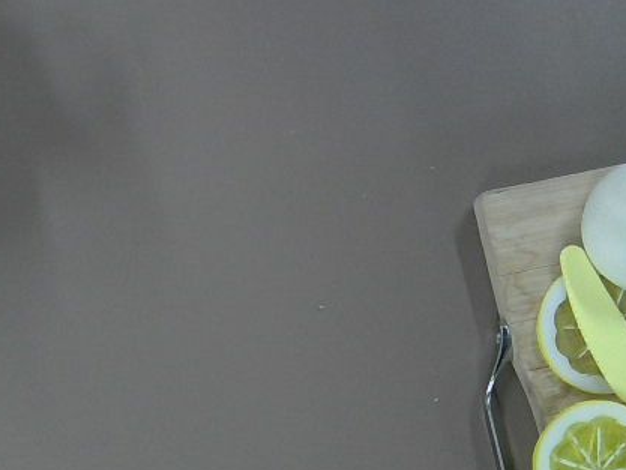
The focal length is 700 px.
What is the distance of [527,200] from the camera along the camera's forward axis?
0.330 metres

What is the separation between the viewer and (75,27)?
0.363 metres

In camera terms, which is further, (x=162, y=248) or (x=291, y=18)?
(x=291, y=18)

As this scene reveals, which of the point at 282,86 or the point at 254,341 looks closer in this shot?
the point at 254,341

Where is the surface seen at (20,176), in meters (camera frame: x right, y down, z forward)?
(-0.146, -0.029, 0.348)

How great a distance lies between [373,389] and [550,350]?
82 millimetres

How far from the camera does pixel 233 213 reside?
345 mm

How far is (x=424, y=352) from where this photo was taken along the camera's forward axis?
13.06 inches

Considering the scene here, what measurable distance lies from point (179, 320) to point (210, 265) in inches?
1.21

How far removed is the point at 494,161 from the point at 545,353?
3.86 inches

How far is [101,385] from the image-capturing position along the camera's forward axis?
1.076 ft

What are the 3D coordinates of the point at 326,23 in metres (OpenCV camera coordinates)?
(0.007, -0.108, 0.364)

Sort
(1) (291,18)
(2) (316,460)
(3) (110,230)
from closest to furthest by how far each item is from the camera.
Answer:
(2) (316,460), (3) (110,230), (1) (291,18)

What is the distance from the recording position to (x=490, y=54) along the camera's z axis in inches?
14.22

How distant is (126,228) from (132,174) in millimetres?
28

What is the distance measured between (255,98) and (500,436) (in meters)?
0.203

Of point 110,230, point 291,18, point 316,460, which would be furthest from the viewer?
point 291,18

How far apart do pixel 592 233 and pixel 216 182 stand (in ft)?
0.577

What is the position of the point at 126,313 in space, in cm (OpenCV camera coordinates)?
(-9.0, 3.8, 33.5)

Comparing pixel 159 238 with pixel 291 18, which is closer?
pixel 159 238

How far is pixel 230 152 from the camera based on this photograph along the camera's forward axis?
0.351 meters

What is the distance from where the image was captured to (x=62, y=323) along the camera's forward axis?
0.334m

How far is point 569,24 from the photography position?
36.4 cm
